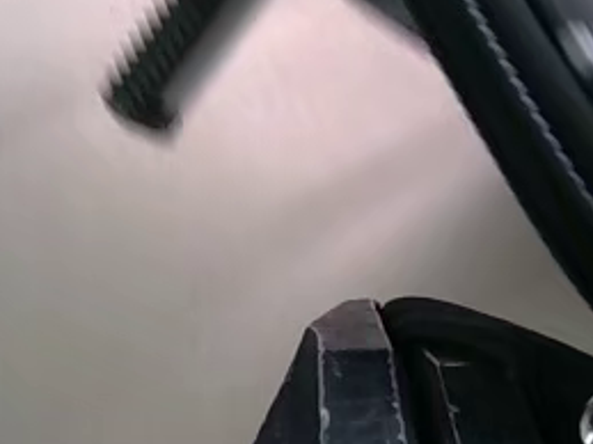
In this image, the depth of the zipper strap at x=573, y=385 is roughly 0.07 metres.
The scene depth at the spot at pixel x=200, y=204 is 0.21 metres.
From the lens, the spot at pixel x=452, y=397 is about 0.07 metres away.
Seen from the camera, the spot at pixel x=159, y=26 lies at a depth of 0.14 metres.
Taking depth into account, the zipper strap at x=573, y=385 and the spot at pixel x=539, y=170 are 0.02 metres apart.
The camera's distance to the spot at pixel x=539, y=170 comes out to 0.07 metres.
Looking through the camera, the spot at pixel x=468, y=360 is about 0.08 metres away.
From where the picture was taken, the spot at pixel x=523, y=367 is about 0.07 metres away.
